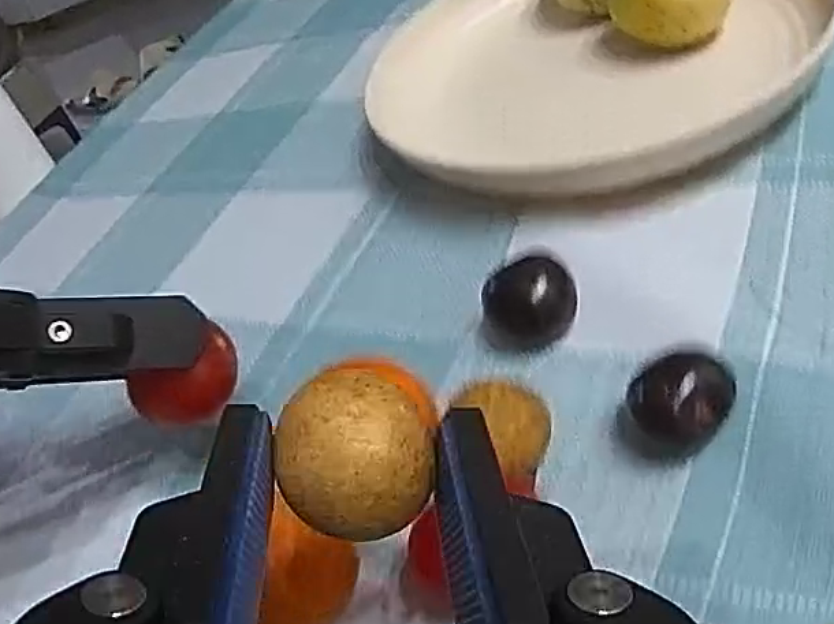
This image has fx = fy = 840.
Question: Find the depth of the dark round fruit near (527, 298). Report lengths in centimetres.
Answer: 22.2

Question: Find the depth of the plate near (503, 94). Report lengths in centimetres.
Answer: 34.2

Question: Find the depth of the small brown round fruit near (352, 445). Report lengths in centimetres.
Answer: 11.5

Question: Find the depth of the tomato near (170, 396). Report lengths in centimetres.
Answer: 22.0

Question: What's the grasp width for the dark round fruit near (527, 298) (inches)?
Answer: 1.0

